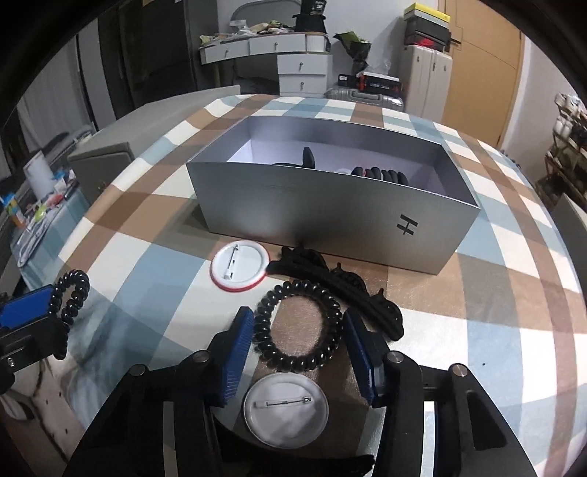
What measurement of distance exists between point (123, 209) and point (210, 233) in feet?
0.46

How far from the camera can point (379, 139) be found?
0.17m

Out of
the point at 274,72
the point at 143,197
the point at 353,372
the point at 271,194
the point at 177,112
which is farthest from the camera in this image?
the point at 274,72

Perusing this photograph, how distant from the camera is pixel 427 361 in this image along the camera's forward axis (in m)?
0.11

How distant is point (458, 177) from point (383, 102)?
4.144 feet

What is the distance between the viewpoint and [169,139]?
0.966 feet

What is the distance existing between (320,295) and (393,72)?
1.99 metres

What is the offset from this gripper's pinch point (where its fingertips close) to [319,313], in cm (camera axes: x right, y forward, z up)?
(1.1, 0.0, 0.2)

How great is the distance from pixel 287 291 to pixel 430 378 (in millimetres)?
92

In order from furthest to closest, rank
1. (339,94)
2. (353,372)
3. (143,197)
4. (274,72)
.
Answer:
(274,72), (339,94), (143,197), (353,372)

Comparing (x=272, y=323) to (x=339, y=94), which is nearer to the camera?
(x=272, y=323)

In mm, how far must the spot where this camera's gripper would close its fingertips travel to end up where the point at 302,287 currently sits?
17

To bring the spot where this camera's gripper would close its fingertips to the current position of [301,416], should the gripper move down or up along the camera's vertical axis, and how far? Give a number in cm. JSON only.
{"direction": "down", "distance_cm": 4.4}

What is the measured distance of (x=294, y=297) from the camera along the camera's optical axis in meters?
0.14

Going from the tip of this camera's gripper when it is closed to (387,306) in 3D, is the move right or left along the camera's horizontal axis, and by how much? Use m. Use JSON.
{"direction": "right", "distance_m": 0.048}

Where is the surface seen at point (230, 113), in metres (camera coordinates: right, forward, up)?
(-0.144, 0.387, 0.291)

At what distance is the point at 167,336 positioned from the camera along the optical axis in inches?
4.59

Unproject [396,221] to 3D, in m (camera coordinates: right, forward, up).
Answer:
(0.055, 0.119, 0.019)

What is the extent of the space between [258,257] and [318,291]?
4.8 cm

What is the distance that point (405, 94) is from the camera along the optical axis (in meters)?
1.09

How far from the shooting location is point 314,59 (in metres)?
1.07

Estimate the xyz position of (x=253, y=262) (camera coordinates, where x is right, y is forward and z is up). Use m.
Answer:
(-0.031, 0.149, -0.005)

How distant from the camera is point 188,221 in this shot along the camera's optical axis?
7.12 inches

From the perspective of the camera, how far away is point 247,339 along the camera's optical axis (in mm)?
103

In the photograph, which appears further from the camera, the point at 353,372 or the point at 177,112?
the point at 177,112

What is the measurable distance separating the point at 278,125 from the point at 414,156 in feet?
0.41
